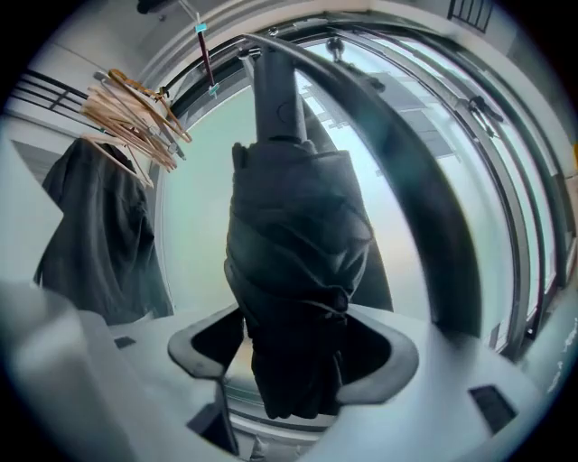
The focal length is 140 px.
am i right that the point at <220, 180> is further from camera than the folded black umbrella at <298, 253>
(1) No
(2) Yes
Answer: 2
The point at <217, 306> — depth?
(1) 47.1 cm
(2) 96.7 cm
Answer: 1
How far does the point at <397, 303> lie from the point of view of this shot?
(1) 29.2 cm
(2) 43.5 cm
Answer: 1
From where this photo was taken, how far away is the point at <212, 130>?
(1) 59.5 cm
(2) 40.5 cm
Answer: 1
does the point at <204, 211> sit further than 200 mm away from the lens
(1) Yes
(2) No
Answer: 1
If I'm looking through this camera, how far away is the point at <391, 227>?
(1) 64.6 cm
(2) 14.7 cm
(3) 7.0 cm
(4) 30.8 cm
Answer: 4
